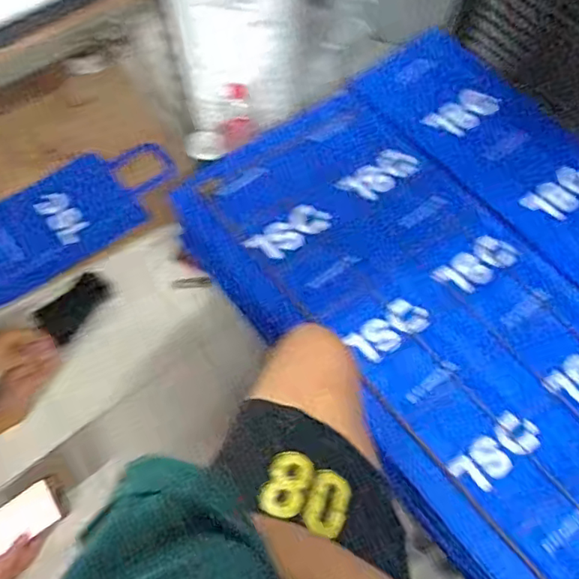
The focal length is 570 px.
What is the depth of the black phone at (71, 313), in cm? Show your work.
Opposite edges: (97, 274), (47, 332)
Real size across the line of sight ≈ 16.6 cm
Size in pixels = √((97 − 47)² + (332 − 274)²) = 77 px
Distance = focal length × real size ÷ size in pixels = 570 × 16.6 ÷ 77 = 122.9 cm
